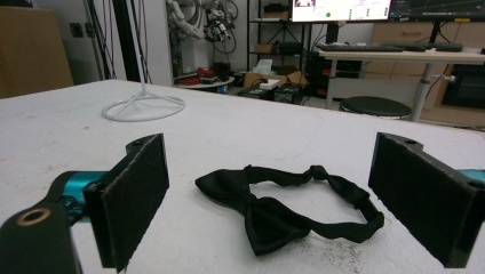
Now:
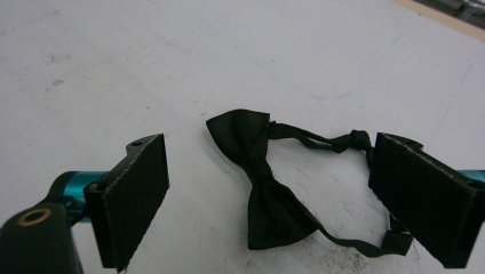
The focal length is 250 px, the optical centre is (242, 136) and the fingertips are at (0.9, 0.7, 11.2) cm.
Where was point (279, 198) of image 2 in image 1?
[269, 210]
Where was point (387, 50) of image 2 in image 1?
[318, 129]
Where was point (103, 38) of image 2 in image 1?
[96, 151]
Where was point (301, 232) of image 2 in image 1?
[295, 229]
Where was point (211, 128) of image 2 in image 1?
[199, 185]
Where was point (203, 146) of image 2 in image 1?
[195, 201]
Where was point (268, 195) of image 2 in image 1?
[259, 212]
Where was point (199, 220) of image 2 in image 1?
[203, 251]
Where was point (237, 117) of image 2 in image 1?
[219, 173]
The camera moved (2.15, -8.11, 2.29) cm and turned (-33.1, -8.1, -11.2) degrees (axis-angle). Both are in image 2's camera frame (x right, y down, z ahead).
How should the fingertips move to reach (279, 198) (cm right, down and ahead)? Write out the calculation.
Same point in image 1: (269, 210)
Lens distortion: small
Without the rotation = (269, 210) rotated by (33.1, 8.1, 11.2) degrees = (305, 70)
Parallax in y = 70 - 198 = -128 px
Pixels from centre = 70 - 136 = -66 px
Depth = (focal length * move down - pixels from centre * move ahead) / parallax = (250 * (-8.11) - (-66) * 2.29) / (-128) = (-2027.5 - (-151.14)) / (-128) = -1876.36 / (-128) = 14.7 cm
Right of the camera = (x - centre x) * depth / focal length = (279 - 242) * 14.7 / 250 = 2.2 cm
Down from the camera = (y - centre y) * depth / focal length = (198 - 136) * 14.7 / 250 = 3.6 cm
From the fingertips = (right, down, depth) - fingertips = (2.2, 3.6, 14.7) - (0.9, 0.7, 11.2) = (1.3, 2.9, 3.5) cm
Between the fingers? no
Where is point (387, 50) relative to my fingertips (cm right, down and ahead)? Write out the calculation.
Same point in image 1: (318, 129)
Lens distortion: small
Without the rotation = (318, 129) rotated by (33.1, 8.1, 11.2) degrees = (396, -17)
Parallax in y = -17 - 50 = -67 px
Pixels from centre = -17 - 136 = -153 px
Depth = (focal length * move down - pixels from centre * move ahead) / parallax = (250 * (-8.11) - (-153) * 2.29) / (-67) = (-2027.5 - (-350.37)) / (-67) = -1677.13 / (-67) = 25.0 cm
Right of the camera: about 14.6 cm
Down from the camera: about -8.7 cm
From the fingertips = (right, down, depth) - fingertips = (14.6, -8.7, 25.0) - (0.9, 0.7, 11.2) = (13.7, -9.4, 13.8) cm
Between the fingers? no
